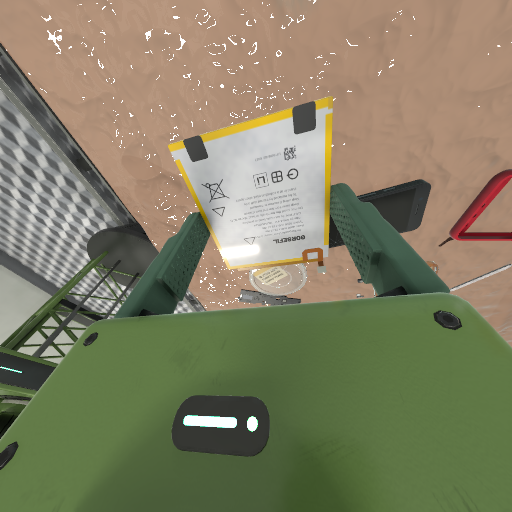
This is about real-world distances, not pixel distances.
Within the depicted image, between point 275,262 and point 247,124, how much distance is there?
0.11 metres

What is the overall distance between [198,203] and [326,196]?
94 mm

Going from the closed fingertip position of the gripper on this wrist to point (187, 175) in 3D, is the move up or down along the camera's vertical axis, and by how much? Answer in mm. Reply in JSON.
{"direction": "up", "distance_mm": 20}

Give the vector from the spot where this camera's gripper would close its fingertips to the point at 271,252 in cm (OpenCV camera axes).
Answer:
(0.8, 3.2, 2.4)

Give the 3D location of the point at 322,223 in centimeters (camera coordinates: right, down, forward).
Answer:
(5.3, -2.6, 14.2)

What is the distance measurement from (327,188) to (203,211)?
9.3cm

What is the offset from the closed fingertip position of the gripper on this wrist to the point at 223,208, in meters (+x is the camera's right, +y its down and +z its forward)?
(-0.031, -0.002, -0.003)

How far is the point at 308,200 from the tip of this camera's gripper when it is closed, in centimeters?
3.4

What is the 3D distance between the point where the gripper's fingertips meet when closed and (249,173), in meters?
0.03

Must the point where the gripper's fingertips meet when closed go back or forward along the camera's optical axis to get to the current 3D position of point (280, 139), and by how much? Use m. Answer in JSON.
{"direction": "back", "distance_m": 0.035}

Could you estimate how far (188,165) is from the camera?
0.392ft

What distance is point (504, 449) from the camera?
2.5 centimetres

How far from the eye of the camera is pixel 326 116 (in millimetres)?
98

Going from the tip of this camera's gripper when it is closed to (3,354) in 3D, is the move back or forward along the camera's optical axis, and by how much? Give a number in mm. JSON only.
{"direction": "forward", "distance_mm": 331}

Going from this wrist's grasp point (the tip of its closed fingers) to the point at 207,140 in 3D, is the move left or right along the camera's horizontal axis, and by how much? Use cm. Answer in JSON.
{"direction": "left", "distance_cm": 3.5}

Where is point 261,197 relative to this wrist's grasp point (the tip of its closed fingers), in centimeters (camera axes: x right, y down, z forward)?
(-0.2, -0.8, -1.1)

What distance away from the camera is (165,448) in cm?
3.3

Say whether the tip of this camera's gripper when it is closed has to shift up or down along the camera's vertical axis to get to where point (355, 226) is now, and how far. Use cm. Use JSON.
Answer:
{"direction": "down", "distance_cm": 2.1}

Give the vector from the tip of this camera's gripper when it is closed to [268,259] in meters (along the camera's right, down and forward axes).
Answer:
(0.006, 0.038, 0.030)

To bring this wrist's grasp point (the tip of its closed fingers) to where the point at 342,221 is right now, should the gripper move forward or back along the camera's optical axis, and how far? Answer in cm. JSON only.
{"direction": "back", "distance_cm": 3.4}
